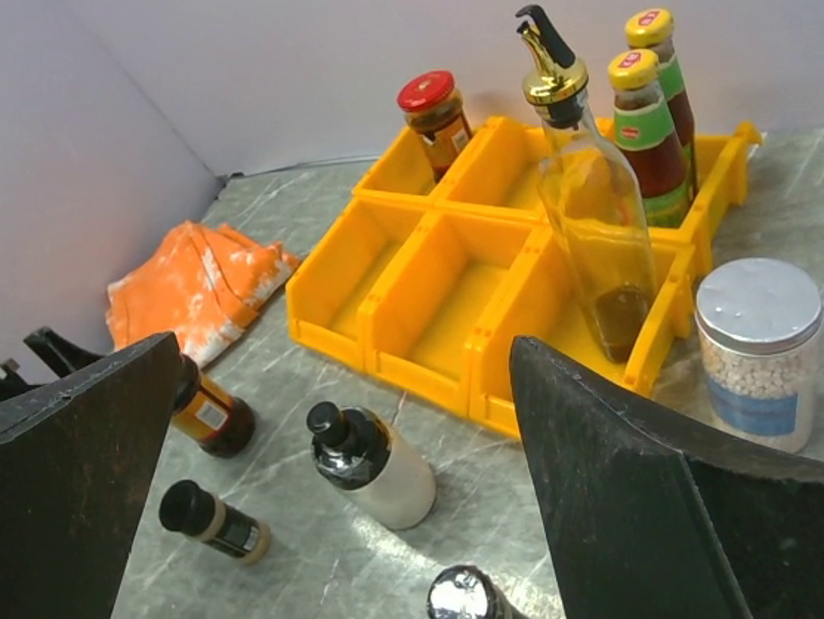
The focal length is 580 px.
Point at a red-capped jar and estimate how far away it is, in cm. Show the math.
Pixel: (431, 99)
Endpoints: (418, 132), (462, 112)
Apparent size = √((462 − 418)² + (132 − 112)²) = 48 px
Physical size ≈ 5.2 cm
Depth = focal length × physical size / apparent size = 580 × 5.2 / 48 = 62.8 cm
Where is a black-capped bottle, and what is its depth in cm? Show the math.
Pixel: (358, 452)
Endpoints: (341, 492), (394, 433)
Apparent size = √((394 − 341)² + (492 − 433)²) = 79 px
Physical size ≈ 5.8 cm
Depth = focal length × physical size / apparent size = 580 × 5.8 / 79 = 42.6 cm
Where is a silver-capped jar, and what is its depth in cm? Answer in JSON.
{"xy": [756, 304], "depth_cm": 30.8}
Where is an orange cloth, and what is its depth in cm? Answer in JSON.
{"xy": [204, 286], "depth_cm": 78.1}
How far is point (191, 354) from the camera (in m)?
0.712
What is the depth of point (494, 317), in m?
0.470
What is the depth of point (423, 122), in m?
0.632
